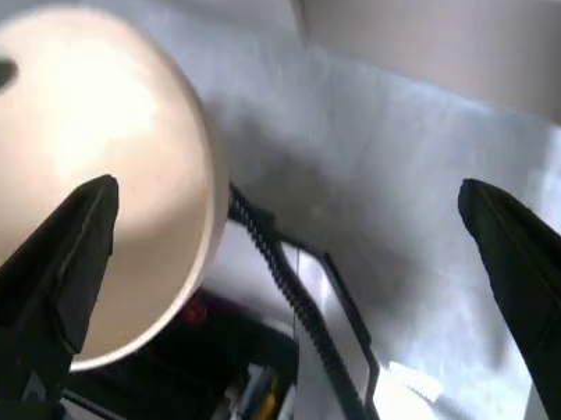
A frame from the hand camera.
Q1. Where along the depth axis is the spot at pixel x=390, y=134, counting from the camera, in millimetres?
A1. Roughly 713 millimetres from the viewpoint.

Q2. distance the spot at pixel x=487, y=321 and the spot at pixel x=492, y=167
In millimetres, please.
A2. Estimated: 229 millimetres.

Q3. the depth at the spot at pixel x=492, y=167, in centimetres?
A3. That's 68.5 centimetres.

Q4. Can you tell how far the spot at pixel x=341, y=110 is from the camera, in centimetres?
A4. The depth is 72.6 centimetres.

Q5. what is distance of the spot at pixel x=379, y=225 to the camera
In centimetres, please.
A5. About 72.9 centimetres from the camera.

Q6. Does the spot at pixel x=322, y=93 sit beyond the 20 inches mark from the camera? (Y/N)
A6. Y

